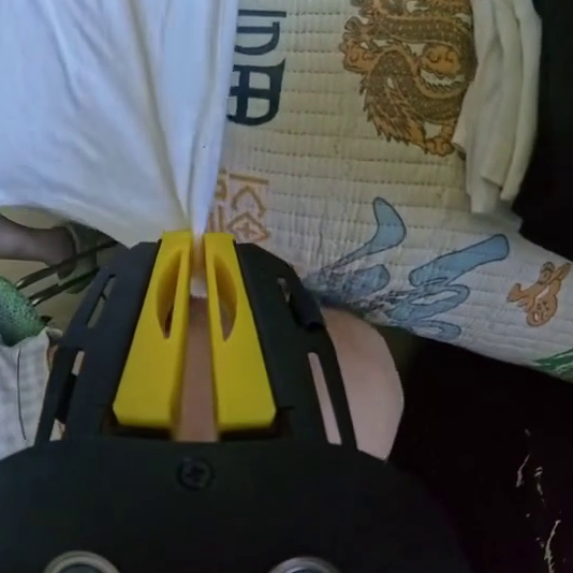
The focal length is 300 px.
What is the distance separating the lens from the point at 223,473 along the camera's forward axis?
1.93 inches

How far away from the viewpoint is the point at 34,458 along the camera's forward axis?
3.9cm

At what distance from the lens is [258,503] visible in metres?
0.047

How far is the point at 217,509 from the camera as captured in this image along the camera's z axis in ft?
0.145

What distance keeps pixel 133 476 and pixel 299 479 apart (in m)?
0.030

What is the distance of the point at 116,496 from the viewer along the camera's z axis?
0.040m

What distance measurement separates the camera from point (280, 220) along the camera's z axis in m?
0.183

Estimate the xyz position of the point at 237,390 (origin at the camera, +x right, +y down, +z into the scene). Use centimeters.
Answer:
(-1.0, 2.4, 6.8)

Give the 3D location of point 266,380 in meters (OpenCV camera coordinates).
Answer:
(-0.004, 0.022, 0.071)

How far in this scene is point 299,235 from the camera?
0.607ft

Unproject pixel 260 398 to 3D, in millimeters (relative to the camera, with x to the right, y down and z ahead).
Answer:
(-5, 26, 67)

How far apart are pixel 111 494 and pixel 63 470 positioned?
1.0 cm

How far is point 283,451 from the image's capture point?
0.180 ft

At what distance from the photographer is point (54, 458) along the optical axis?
0.040 metres

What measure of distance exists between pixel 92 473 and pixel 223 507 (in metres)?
0.024
